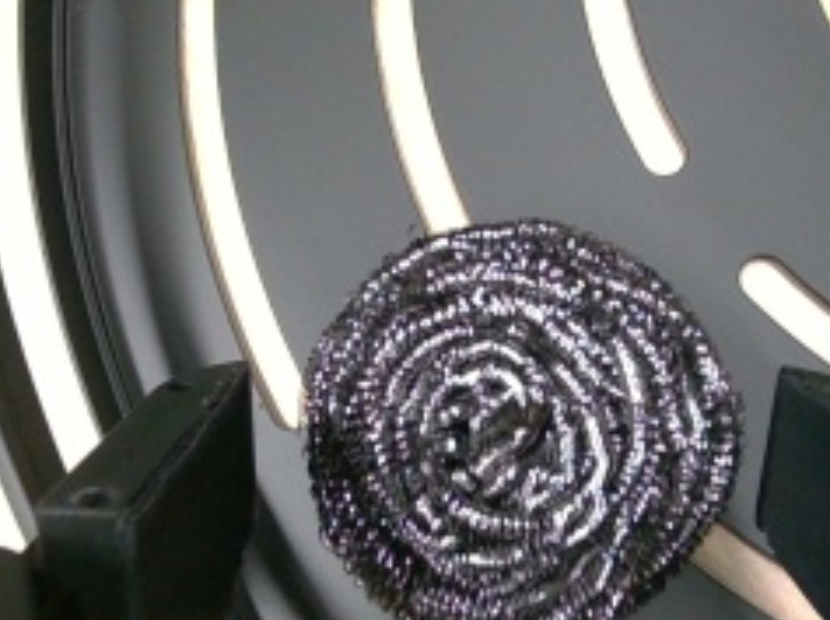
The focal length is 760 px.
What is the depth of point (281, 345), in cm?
14.4
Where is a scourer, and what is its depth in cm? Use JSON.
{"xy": [527, 436], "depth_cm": 9.6}
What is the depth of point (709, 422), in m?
0.10
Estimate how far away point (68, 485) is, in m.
0.07
